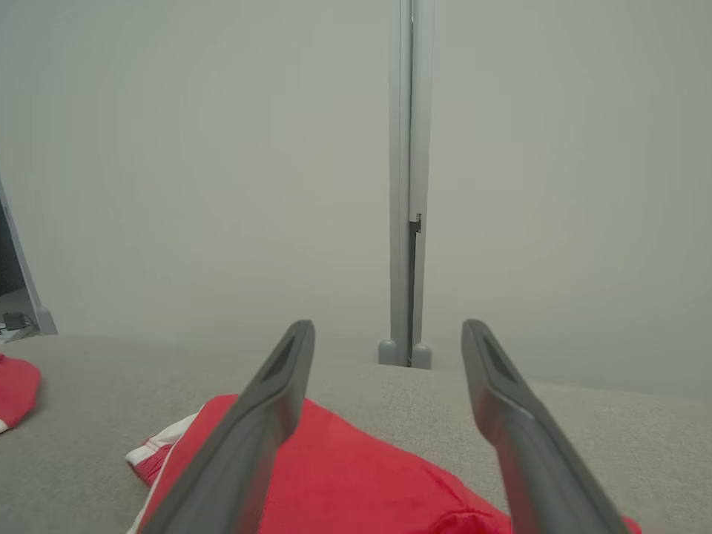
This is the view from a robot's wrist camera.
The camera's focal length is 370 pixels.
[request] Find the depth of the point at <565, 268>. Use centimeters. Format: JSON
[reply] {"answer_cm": 61}
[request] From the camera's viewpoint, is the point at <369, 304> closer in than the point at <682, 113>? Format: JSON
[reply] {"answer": false}
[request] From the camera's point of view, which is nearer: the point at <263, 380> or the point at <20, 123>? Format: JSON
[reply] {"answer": "point at <263, 380>"}
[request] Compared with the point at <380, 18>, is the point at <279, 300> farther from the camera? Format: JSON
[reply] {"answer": true}
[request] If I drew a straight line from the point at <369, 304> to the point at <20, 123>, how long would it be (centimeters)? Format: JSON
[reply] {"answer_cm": 91}
